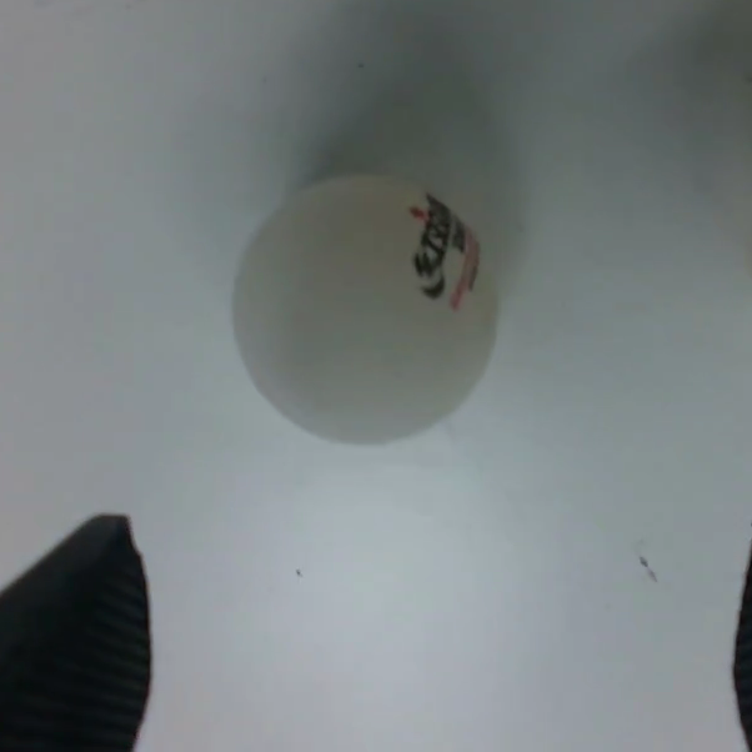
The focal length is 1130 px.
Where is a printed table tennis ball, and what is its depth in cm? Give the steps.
Pixel: (366, 300)
Edge pixels: (326, 181), (399, 437)
Size in pixels = √((399 - 326)² + (437 - 181)²) = 266 px
Actual size ≈ 3.9 cm
Distance = focal length × actual size / size in pixels = 1130 × 3.9 / 266 = 16.6 cm
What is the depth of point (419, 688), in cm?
20.2
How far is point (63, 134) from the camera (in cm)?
19.3
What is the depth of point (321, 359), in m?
0.162
